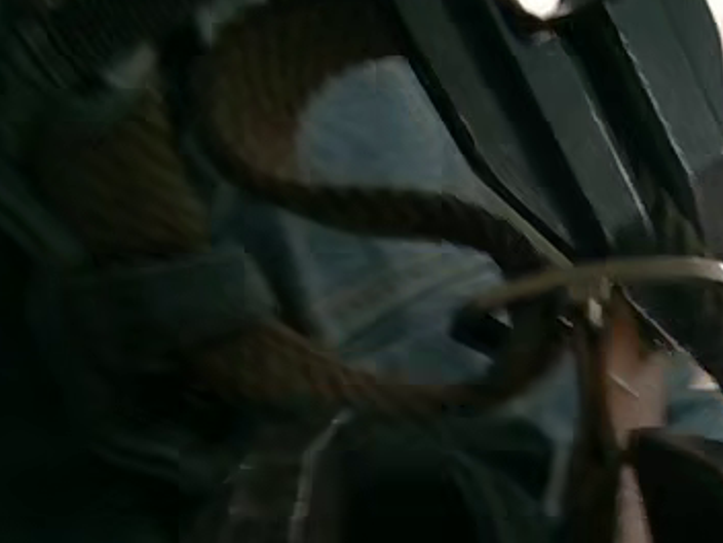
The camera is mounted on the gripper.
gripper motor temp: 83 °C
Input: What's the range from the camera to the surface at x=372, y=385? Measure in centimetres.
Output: 11.4
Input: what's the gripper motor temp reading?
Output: 83 °C
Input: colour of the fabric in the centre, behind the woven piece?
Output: faded blue
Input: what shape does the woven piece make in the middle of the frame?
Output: It bends round in a curved loop.
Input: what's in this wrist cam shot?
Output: A dark, blurry close-up of a woven strap looping over some fabric, with ribbed dark parts at the upper right.
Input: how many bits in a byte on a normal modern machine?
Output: 8 bits
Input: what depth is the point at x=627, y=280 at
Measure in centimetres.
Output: 10.5
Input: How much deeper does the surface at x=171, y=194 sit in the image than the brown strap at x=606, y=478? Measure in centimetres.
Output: 3.1
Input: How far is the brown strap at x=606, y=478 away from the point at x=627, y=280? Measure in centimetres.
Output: 2.6
